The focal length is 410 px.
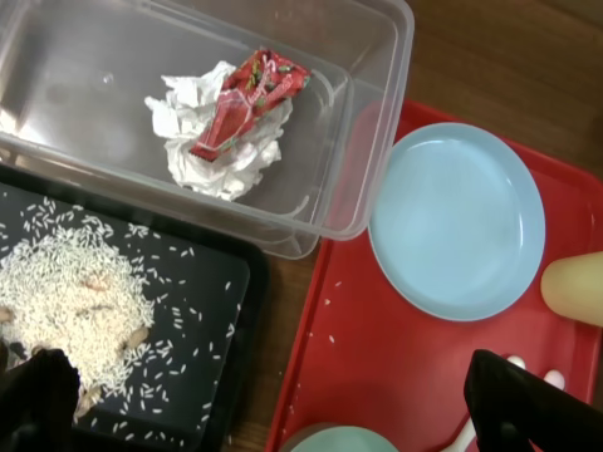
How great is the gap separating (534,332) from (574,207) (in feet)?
0.46

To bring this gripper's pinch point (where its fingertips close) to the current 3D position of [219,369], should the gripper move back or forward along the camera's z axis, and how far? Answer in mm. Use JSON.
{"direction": "forward", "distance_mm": 236}

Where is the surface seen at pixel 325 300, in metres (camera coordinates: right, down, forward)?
(0.021, 0.066, 0.362)

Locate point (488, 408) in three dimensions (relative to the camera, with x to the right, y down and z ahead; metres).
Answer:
(0.039, 0.039, 0.089)

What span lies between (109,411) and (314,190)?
0.809ft

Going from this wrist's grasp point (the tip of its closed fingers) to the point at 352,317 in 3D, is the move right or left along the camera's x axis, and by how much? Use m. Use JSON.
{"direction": "right", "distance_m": 0.052}

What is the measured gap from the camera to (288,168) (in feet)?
1.20

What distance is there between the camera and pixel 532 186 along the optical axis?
1.353 ft

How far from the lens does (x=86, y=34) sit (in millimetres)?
335

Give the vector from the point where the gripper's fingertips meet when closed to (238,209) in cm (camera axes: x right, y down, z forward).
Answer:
(-3.4, -4.5, 17.3)

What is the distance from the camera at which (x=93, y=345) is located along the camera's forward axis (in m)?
0.30

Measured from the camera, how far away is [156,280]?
32.5 cm

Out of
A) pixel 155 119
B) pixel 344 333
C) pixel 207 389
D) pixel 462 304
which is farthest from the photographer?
pixel 462 304

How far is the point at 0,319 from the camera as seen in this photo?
288 millimetres

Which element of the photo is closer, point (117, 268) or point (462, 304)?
point (117, 268)

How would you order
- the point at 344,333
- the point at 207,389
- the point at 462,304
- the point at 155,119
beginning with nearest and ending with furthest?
the point at 155,119 → the point at 207,389 → the point at 344,333 → the point at 462,304

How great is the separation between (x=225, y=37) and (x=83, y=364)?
0.30 metres

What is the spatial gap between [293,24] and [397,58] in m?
0.10

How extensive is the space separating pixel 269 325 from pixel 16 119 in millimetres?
267

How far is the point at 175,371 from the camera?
32.0cm

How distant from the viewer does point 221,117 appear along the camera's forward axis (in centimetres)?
31.3

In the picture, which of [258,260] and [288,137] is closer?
[258,260]

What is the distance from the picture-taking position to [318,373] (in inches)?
13.87

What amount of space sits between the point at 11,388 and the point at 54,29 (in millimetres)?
361

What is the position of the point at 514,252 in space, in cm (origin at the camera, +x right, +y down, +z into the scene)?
(20.7, 2.6, 41.2)

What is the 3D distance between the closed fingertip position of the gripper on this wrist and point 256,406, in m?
0.27

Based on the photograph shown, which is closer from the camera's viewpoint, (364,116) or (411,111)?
(364,116)
